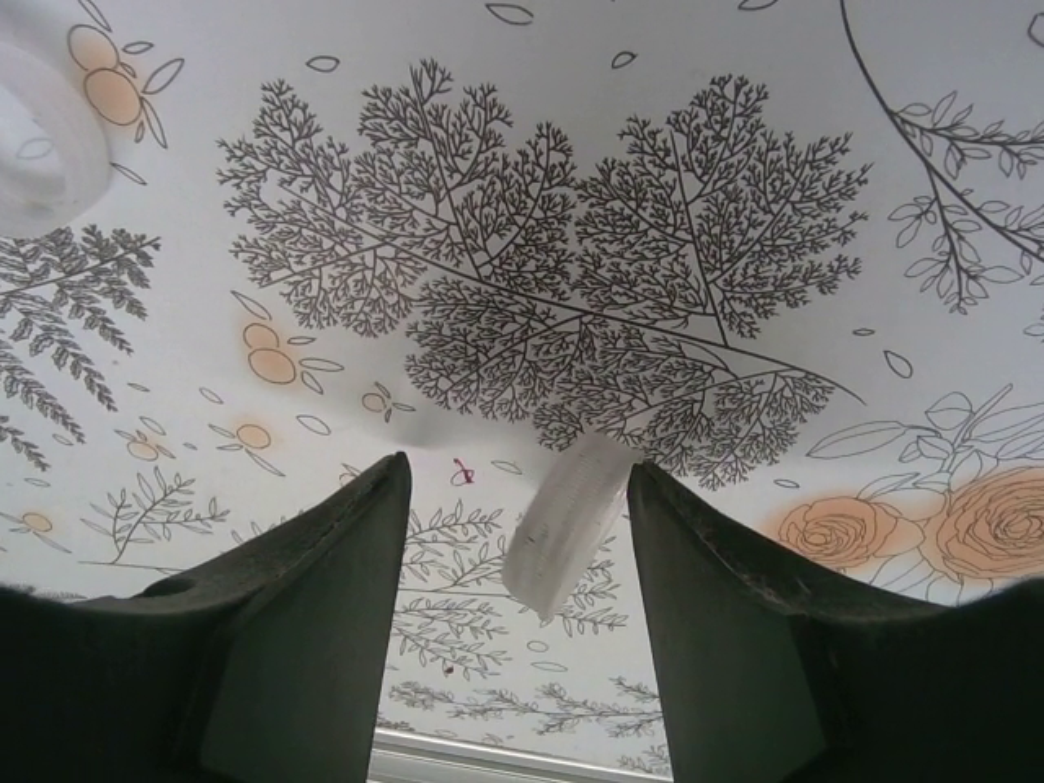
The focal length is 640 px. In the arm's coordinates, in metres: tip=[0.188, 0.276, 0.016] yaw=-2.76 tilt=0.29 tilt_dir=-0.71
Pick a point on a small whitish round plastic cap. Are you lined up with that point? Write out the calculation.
Small whitish round plastic cap: at (575, 509)
Going straight down, the gripper lands at: (521, 452)
Offset right in the picture ≈ 0.015 m
Offset up in the picture ≈ -0.004 m
Picture right, in the arm's axes = (cos(yaw), sin(yaw)) = (cos(-2.76), sin(-2.76)) = (-0.928, -0.372)
Picture up, in the arm's axes = (-sin(yaw), cos(yaw)) = (0.372, -0.928)
Move = offset right × picture right + offset up × picture up = 0.015 × (-0.928, -0.372) + (-0.004) × (0.372, -0.928) = (-0.015, -0.002) m
New position = tip + move = (0.188, 0.276) + (-0.015, -0.002) = (0.173, 0.274) m
Length of the move = √((-0.015)² + (-0.002)²) = 0.015 m
Lined up (within 0.02 m)? 0.015 < 0.02, so yes
